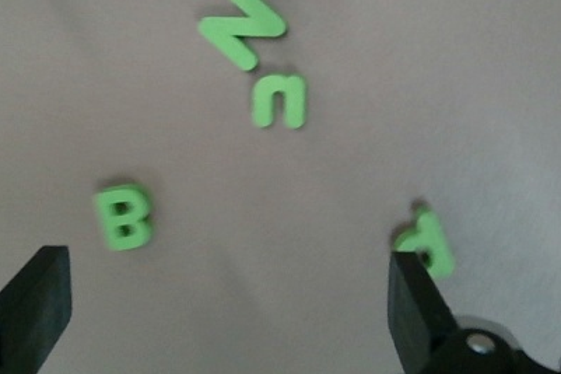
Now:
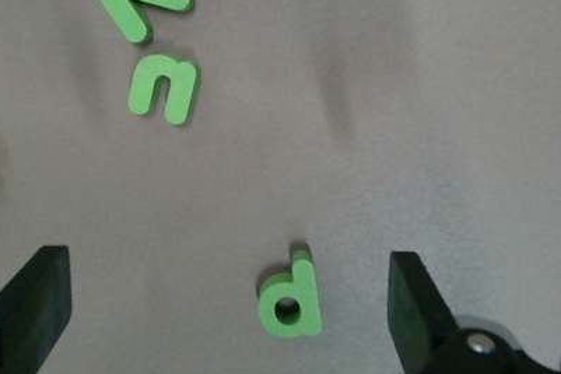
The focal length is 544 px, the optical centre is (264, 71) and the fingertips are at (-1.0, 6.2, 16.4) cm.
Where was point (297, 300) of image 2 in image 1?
[429, 246]
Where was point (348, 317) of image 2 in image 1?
[472, 255]
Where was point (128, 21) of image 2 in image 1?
[238, 55]
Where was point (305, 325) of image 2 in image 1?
[440, 266]
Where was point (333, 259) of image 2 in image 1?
[451, 208]
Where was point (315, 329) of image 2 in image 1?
[449, 268]
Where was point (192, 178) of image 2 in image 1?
[318, 168]
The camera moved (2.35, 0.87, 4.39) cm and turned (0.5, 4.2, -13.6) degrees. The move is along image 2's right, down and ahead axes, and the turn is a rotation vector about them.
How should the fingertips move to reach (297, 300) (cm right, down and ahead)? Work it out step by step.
Match in image 1: (429, 246)
Lens distortion: small
Corrected for the turn = (429, 246) rotated by (-0.5, -4.2, 13.6) degrees = (342, 277)
Disparity in x = 342 - 297 = 45 px
Pixels from centre = 342 - 264 = 78 px
Depth = (focal length * move right - pixels from centre * move ahead) / disparity = (544 * 2.35 - 78 * 4.39) / 45 = (1278.4 - 342.42) / 45 = 935.98 / 45 = 20.8 cm
Right of the camera = (x - centre x) * depth / focal length = (297 - 264) * 20.8 / 544 = 1.3 cm
Down from the camera = (y - centre y) * depth / focal length = (300 - 71) * 20.8 / 544 = 8.8 cm
Offset = (right, down, depth) - fingertips = (1.3, 8.8, 20.8) - (-1.0, 6.2, 16.4) = (2.3, 2.6, 4.4) cm
Is that point where the fingertips would close? no
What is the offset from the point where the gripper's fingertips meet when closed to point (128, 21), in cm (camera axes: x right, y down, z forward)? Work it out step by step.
Match in image 1: (238, 55)
Lens distortion: small
Corrected for the turn = (238, 55) rotated by (-0.5, -4.2, 13.6) degrees = (202, 49)
Disparity in x = 202 - 128 = 74 px
Pixels from centre = 202 - 264 = -62 px
Depth = (focal length * move right - pixels from centre * move ahead) / disparity = (544 * 2.35 - (-62) * 4.39) / 74 = (1278.4 - (-272.18)) / 74 = 1550.58 / 74 = 21.0 cm
Right of the camera = (x - centre x) * depth / focal length = (128 - 264) * 21.0 / 544 = -5.2 cm
Down from the camera = (y - centre y) * depth / focal length = (21 - 71) * 21.0 / 544 = -1.9 cm
Offset = (right, down, depth) - fingertips = (-5.2, -1.9, 21.0) - (-1.0, 6.2, 16.4) = (-4.2, -8.1, 4.6) cm
Is that point where the fingertips would close? no
